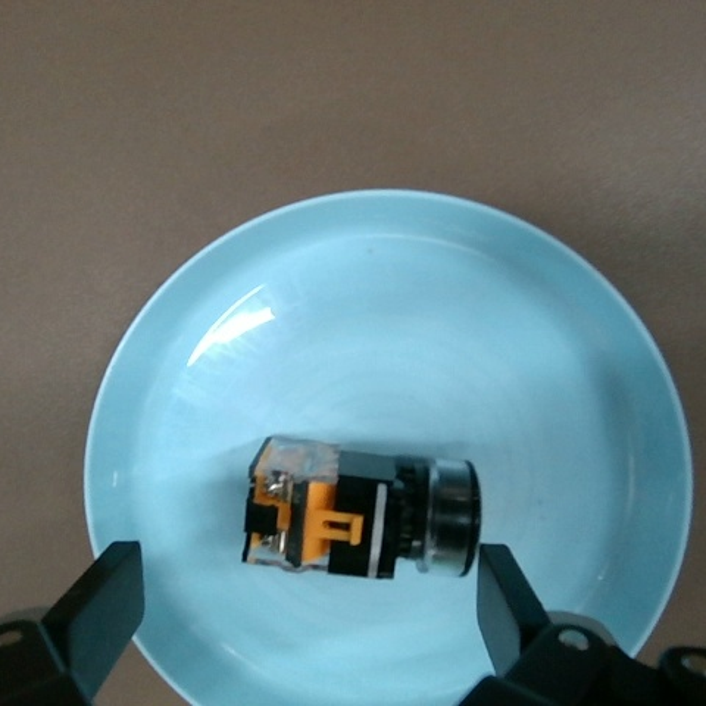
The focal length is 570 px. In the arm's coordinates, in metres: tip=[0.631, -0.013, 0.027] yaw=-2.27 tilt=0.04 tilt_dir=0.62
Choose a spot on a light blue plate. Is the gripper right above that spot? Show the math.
Light blue plate: at (533, 369)
Spot straight below the gripper: (310, 574)
Error right in the image: about 0.070 m
Error up in the image: about 0.056 m
Image right, in the arm's axes = (cos(yaw), sin(yaw)) = (cos(-2.27), sin(-2.27)) = (-0.644, -0.765)
Image up, in the arm's axes = (-sin(yaw), cos(yaw)) = (0.765, -0.644)
Move = error right * image right + error up * image up = 0.070 * (-0.644, -0.765) + 0.056 * (0.765, -0.644) = (-0.002, -0.090) m
Goal = tip + move = (0.631, -0.013) + (-0.002, -0.090) = (0.629, -0.103) m
Distance to move = sqrt((-0.002)^2 + (-0.090)^2) = 0.090 m
Lined up (within 0.02 m)? 0.090 >= 0.02, so no
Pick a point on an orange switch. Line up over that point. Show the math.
Orange switch: at (358, 511)
Spot straight below the gripper: (310, 574)
Error right in the image: about 0.014 m
Error up in the image: about 0.021 m
Image right, in the arm's axes = (cos(yaw), sin(yaw)) = (cos(-2.27), sin(-2.27)) = (-0.644, -0.765)
Image up, in the arm's axes = (-sin(yaw), cos(yaw)) = (0.765, -0.644)
Move = error right * image right + error up * image up = 0.014 * (-0.644, -0.765) + 0.021 * (0.765, -0.644) = (0.007, -0.024) m
Goal = tip + move = (0.631, -0.013) + (0.007, -0.024) = (0.638, -0.037) m
Distance to move = sqrt(0.007^2 + (-0.024)^2) = 0.025 m
Lined up before moving (within 0.02 m)? 0.025 >= 0.02, so no
